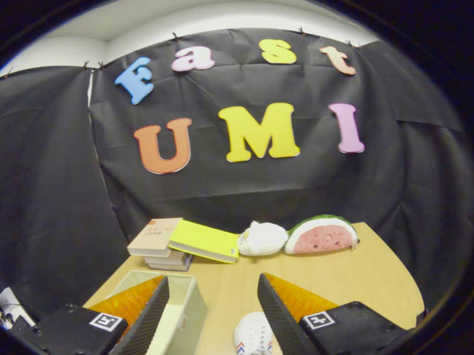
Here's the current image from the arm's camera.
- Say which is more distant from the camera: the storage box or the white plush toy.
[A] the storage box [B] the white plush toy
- B
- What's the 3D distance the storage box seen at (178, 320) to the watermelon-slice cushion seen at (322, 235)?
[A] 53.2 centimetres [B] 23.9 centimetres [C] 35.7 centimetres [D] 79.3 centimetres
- A
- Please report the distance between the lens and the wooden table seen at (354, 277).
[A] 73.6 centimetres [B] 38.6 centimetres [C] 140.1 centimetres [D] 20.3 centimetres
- B
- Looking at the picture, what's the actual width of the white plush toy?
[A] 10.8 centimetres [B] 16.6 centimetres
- B
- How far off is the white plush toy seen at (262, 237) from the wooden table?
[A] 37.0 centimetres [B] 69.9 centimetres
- A
